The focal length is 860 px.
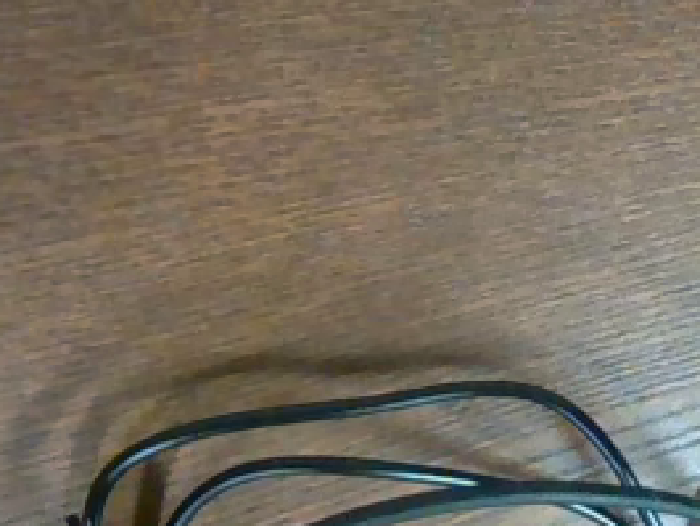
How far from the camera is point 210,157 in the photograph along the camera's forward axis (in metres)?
0.168

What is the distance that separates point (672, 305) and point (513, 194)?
0.044 meters

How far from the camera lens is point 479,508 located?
177mm

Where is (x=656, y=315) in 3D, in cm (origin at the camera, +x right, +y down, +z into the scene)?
(6.7, 1.1, 17.9)

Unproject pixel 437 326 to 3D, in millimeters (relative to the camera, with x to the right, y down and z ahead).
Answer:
(18, 13, 175)

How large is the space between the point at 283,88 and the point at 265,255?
3.1 centimetres

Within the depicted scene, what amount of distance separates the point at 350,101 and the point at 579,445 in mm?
86

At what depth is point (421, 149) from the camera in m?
0.171

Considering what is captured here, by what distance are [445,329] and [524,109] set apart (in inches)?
1.85

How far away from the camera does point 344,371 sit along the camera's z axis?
0.174 metres

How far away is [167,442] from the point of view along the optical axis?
17.1 cm

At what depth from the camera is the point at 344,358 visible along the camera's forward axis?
0.174 m

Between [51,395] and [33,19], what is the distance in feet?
0.215

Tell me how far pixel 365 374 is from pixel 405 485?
0.026 m

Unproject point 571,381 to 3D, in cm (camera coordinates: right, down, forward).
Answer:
(4.8, 2.5, 17.9)

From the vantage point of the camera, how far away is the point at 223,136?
0.168m

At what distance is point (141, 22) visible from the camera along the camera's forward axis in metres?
0.165

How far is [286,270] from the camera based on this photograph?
0.562 ft
